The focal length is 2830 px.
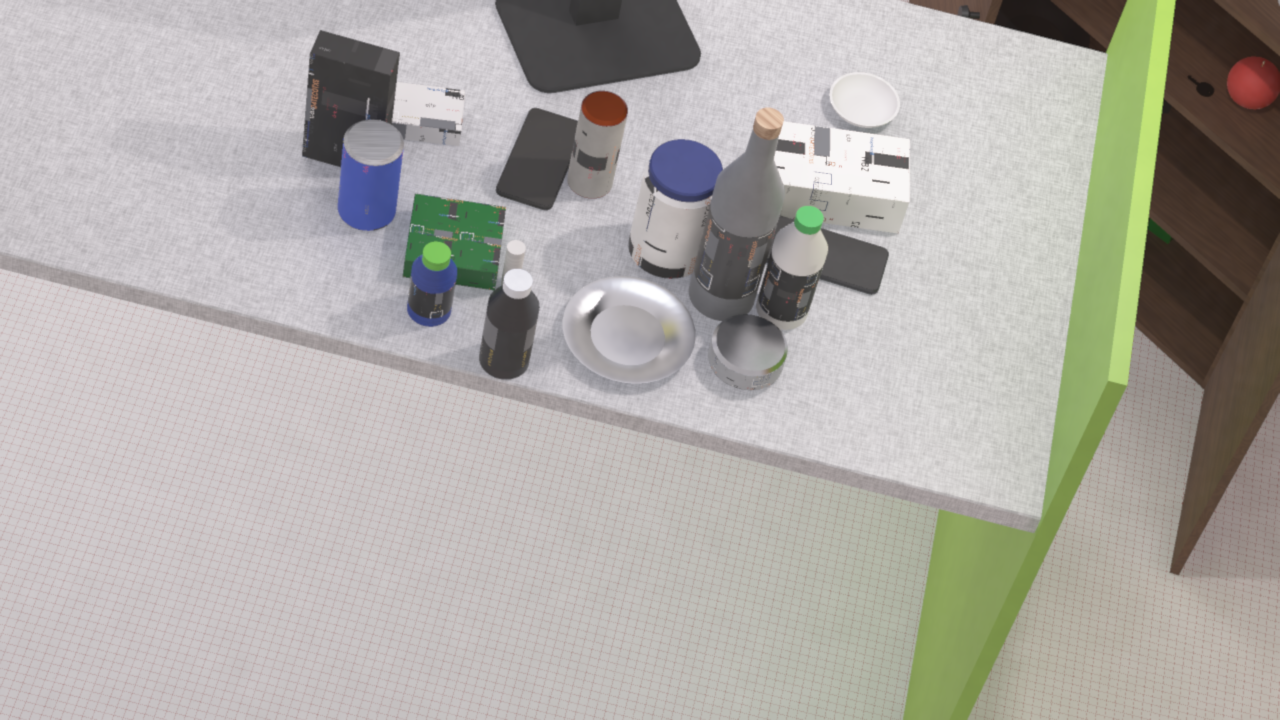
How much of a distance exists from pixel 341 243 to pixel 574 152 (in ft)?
0.932

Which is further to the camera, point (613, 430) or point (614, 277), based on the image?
point (613, 430)

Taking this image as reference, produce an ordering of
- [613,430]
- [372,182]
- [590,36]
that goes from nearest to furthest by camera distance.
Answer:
[372,182] → [590,36] → [613,430]

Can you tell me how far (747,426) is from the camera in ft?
10.121

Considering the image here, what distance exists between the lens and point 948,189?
3.335 metres

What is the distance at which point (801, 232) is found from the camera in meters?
3.062

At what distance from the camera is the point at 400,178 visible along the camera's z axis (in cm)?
322.3

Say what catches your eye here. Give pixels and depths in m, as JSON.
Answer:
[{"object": "box", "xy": [460, 234], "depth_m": 3.146}, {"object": "bottle", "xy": [432, 286], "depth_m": 3.047}]

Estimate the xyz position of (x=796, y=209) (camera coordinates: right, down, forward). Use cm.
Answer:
(18.0, -17.4, 325.8)

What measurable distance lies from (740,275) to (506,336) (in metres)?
0.276

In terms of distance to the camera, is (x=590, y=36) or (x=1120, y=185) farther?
(x=590, y=36)

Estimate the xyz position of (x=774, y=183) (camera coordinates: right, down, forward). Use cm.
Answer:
(14.3, -18.8, 301.3)

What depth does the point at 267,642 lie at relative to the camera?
380.8 cm

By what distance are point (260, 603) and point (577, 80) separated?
0.942m

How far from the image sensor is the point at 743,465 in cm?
409.8

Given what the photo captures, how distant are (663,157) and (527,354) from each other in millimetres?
265

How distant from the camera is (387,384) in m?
4.092

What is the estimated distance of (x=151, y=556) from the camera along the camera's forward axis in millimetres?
3862
